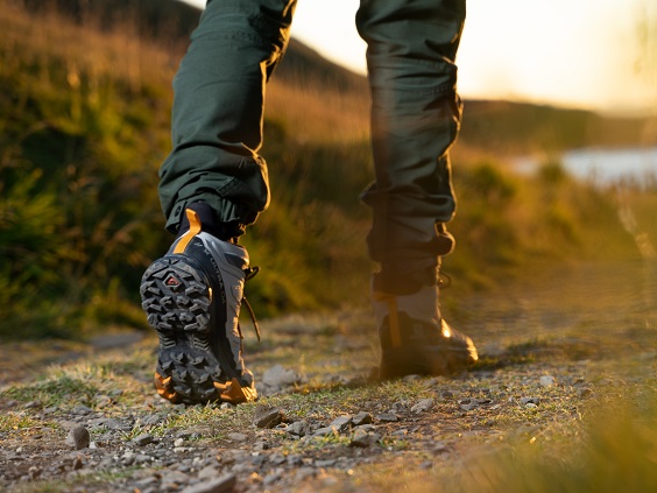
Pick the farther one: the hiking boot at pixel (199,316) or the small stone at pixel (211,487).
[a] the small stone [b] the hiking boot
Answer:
[b]
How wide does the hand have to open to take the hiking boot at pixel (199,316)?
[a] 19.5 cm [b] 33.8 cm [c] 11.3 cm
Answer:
[c]
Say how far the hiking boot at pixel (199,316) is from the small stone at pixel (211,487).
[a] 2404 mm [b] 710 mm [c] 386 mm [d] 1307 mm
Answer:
[c]
